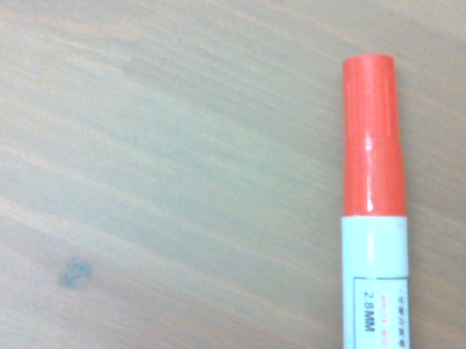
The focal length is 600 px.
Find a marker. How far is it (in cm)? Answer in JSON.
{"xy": [374, 217], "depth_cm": 14.0}
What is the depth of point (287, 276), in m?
0.154
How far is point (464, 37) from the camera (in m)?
0.158
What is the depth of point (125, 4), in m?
0.159
